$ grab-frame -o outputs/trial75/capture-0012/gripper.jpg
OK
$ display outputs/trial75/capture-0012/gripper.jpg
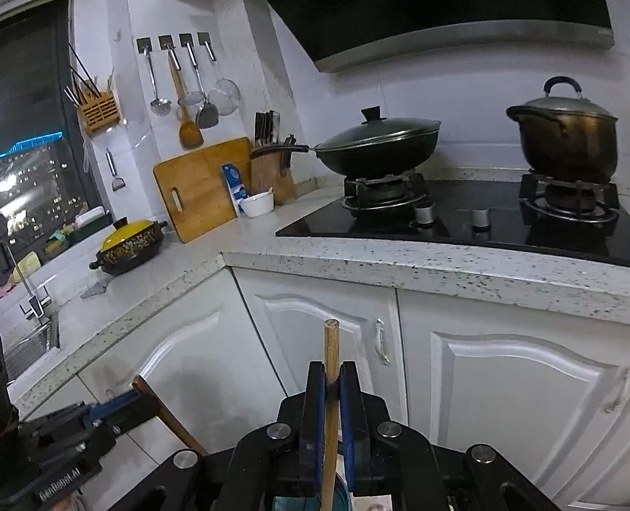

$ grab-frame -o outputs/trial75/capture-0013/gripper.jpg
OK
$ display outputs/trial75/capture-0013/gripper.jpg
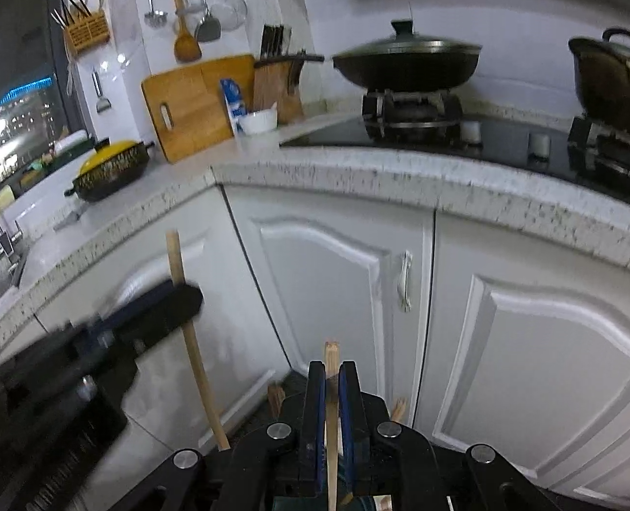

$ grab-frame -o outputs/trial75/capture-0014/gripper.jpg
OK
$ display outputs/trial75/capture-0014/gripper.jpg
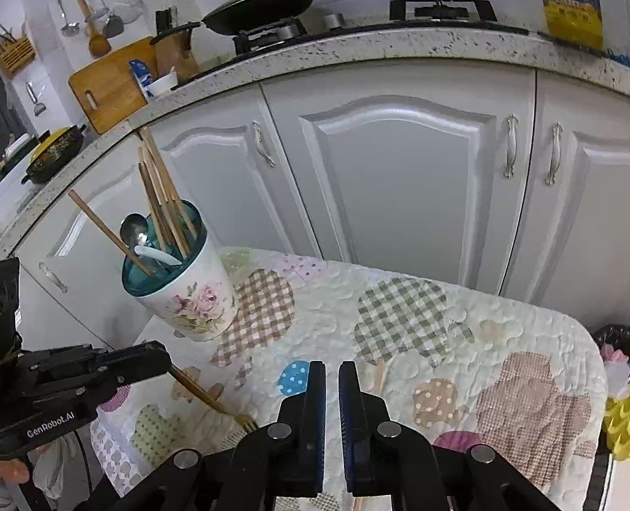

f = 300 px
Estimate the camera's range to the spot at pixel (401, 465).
5.9 centimetres.
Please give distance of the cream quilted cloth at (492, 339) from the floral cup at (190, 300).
31.9 centimetres.
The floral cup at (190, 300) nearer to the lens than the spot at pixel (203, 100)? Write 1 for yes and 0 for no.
1
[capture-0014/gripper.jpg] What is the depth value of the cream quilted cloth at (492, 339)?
25.4 centimetres.
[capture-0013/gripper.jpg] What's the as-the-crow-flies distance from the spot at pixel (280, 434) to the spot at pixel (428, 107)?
65.6 centimetres.
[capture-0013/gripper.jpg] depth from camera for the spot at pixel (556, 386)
32.0 centimetres.
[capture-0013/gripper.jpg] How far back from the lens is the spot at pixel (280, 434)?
7.3 centimetres.
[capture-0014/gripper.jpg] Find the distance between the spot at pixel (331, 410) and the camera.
25.3 centimetres.
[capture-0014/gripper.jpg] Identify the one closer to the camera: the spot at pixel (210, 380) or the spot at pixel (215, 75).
The spot at pixel (210, 380).
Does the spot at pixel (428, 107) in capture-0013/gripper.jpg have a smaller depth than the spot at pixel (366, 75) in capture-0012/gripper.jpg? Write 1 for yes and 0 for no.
1
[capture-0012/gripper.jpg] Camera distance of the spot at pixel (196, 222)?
95.6 centimetres.
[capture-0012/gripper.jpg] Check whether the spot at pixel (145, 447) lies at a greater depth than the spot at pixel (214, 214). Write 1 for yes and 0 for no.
0
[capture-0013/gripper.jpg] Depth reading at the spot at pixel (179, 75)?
70.3 centimetres.
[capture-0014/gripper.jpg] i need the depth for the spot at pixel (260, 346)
32.8 centimetres.
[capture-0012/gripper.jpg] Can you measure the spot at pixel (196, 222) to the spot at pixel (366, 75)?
75.1 centimetres.
